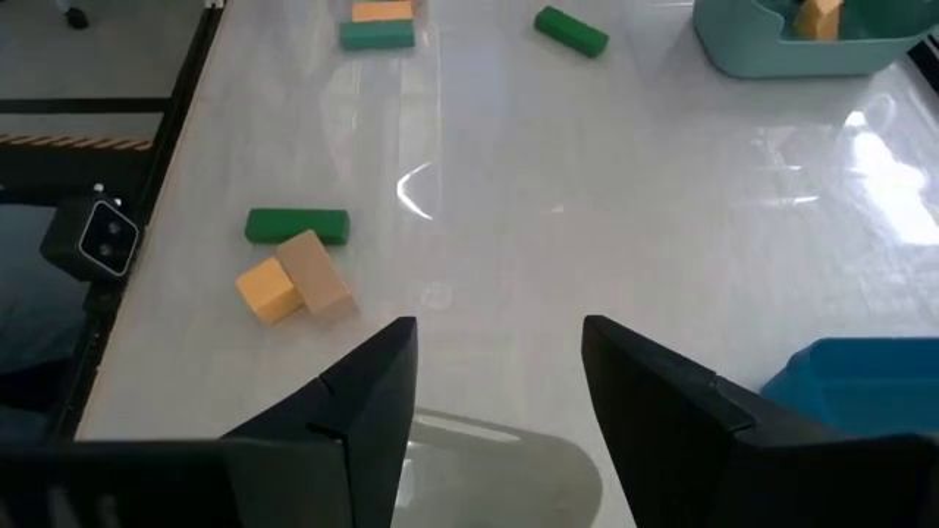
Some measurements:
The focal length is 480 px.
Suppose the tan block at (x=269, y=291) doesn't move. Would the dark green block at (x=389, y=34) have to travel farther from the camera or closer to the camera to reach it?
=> closer
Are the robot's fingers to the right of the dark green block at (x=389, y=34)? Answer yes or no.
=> yes
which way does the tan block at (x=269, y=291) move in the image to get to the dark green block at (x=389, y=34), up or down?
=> up
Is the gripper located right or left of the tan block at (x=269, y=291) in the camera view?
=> right
